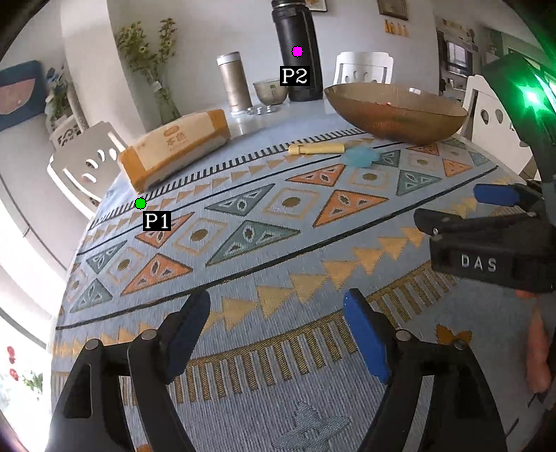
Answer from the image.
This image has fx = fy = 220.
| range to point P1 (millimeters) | 288 |
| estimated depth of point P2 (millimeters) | 466 |
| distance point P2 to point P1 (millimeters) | 562 |
